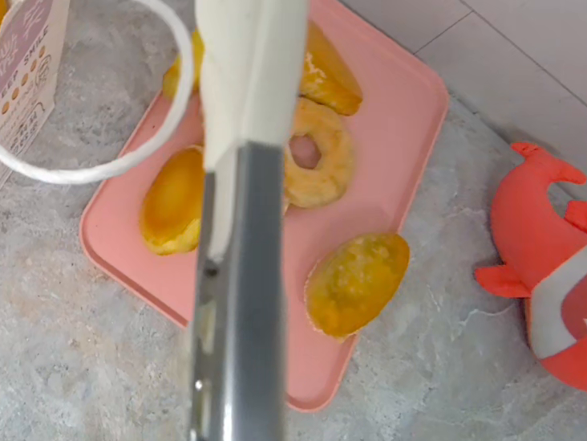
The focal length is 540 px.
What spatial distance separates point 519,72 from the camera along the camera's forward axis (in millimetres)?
674

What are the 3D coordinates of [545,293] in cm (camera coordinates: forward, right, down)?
(62.1, 21.3, 5.9)

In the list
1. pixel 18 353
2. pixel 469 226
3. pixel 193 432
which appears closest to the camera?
pixel 193 432

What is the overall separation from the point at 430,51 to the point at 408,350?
1.028 feet

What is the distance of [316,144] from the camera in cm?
58.5

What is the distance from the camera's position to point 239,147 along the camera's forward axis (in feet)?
0.225

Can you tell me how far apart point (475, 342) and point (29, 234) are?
0.448 metres

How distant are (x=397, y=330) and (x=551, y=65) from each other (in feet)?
0.962

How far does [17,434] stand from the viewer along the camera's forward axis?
39.8 cm

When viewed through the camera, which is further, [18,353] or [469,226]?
[469,226]

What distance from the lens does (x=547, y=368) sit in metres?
0.629

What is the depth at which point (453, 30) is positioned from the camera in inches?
26.21

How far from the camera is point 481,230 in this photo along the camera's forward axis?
0.674 metres

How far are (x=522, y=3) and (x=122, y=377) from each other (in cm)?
50.1

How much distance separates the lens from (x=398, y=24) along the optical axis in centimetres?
68.3

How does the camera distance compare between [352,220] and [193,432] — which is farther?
[352,220]

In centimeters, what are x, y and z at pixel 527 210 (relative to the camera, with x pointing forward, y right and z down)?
(64.3, 20.8, -1.2)

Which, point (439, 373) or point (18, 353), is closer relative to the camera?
point (18, 353)

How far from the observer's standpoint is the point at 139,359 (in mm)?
460

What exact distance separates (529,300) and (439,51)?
258mm

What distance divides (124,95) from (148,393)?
10.07 inches

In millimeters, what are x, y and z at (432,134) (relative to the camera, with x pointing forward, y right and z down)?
(658, 133, -87)

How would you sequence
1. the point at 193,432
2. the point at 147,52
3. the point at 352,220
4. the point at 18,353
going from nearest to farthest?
the point at 193,432
the point at 18,353
the point at 147,52
the point at 352,220
